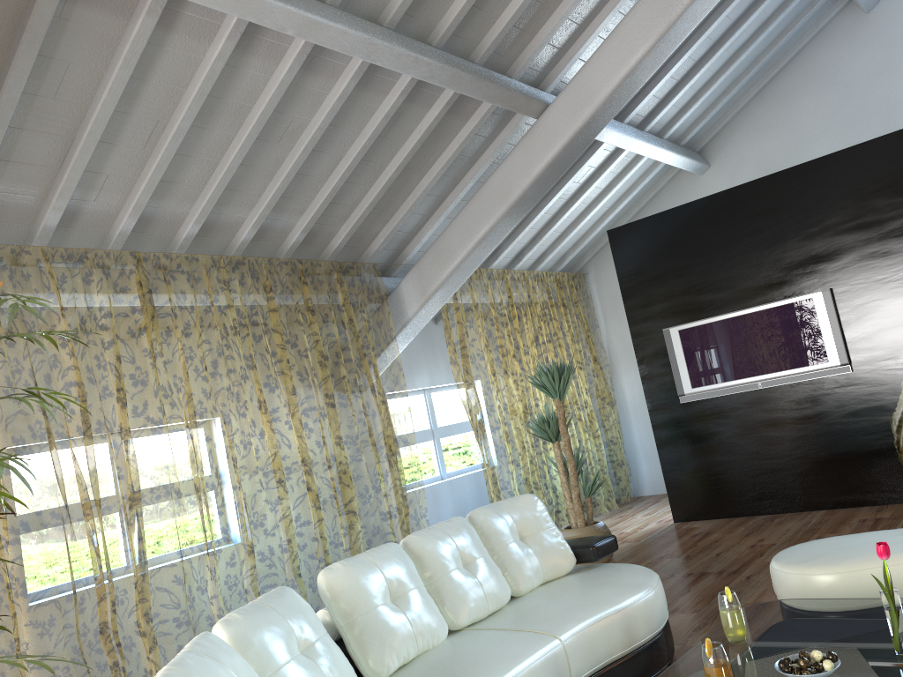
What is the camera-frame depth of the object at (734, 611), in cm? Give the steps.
Opposite edges: (725, 587), (738, 643)
Real span parallel to the image plane: about 19.4 cm
Span in pixels = sqrt((738 - 725)^2 + (643 - 587)^2) = 57 px
Focal length: about 780 px
Distance from the camera = focal length * real span / span in pixels = 780 * 19.4 / 57 = 265.5 cm
